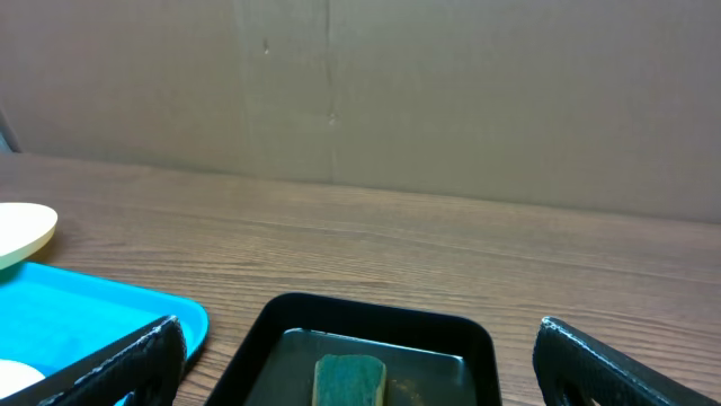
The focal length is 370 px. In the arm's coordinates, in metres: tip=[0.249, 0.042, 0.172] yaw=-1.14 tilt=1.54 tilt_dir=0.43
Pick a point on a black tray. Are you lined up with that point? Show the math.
Black tray: at (434, 347)
Spot straight below the gripper: below the image
Offset right in the image ~ 0.068 m
Offset up in the image ~ 0.155 m
Image right, in the arm's axes = (cos(yaw), sin(yaw)) = (cos(-1.14), sin(-1.14)) = (0.418, -0.909)
Image up, in the arm's axes = (-sin(yaw), cos(yaw)) = (0.909, 0.418)
Move = offset right * image right + offset up * image up = 0.068 * (0.418, -0.909) + 0.155 * (0.909, 0.418) = (0.169, 0.003) m
Target = tip + move = (0.249, 0.042) + (0.169, 0.003) = (0.418, 0.045) m
Distance to move = sqrt(0.169**2 + 0.003**2) = 0.169 m
Lined up (within 0.02 m)? 0.169 >= 0.02, so no
